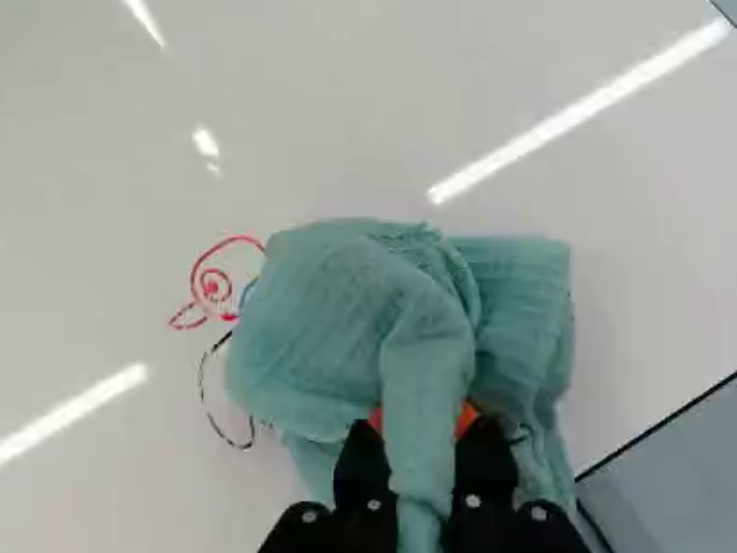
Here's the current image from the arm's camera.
What is the distance between the camera and the small swirl at pixel x=211, y=286? Report lengths in cm. Leave out the unit. -> 25.2
Now determine: the surface at x=504, y=523 or the thin curve at pixel x=200, y=377, which is farther from the camera? -> thin curve at pixel x=200, y=377
Tell me the distance between the camera and the surface at x=204, y=33. Report lengths in cm. Leave out the unit. -> 30.7
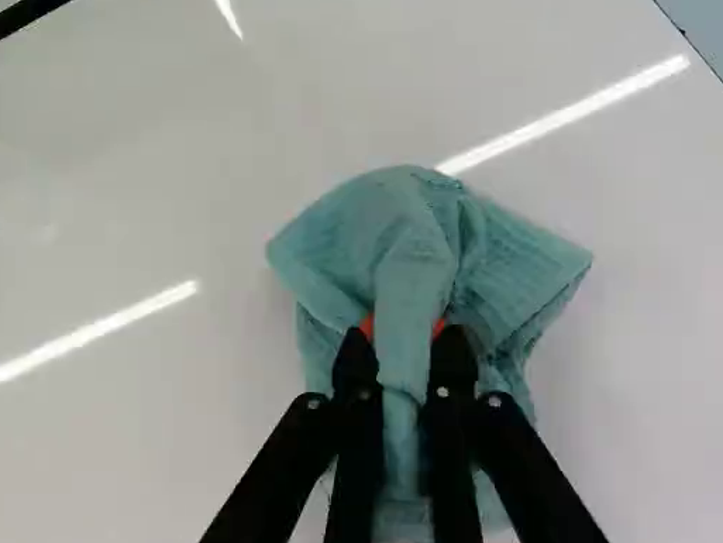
What is the distance between the camera and the surface at x=667, y=429? Report lengths in cm. Leave out the unit. -> 17.8
Now determine: the green towel at pixel x=388, y=222 or the surface at x=227, y=274, which is farther from the camera? -> surface at x=227, y=274
Tell me the distance between the camera and the surface at x=455, y=202. Report lengths in cm. Leave out the unit. -> 18.5
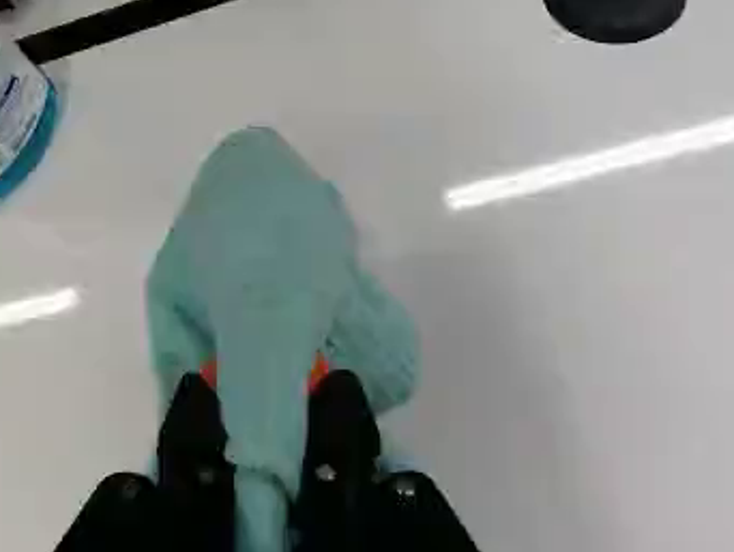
What is the distance between the camera and the towel at pixel x=254, y=239? Report lengths in cm. Leave out the unit. -> 14.4
Now determine: the surface at x=271, y=303 or the surface at x=466, y=452, which is farther from the camera? -> surface at x=466, y=452
Tell me the distance between the camera and the surface at x=651, y=185. Report lengths in cm. Leave out the unit. -> 34.9
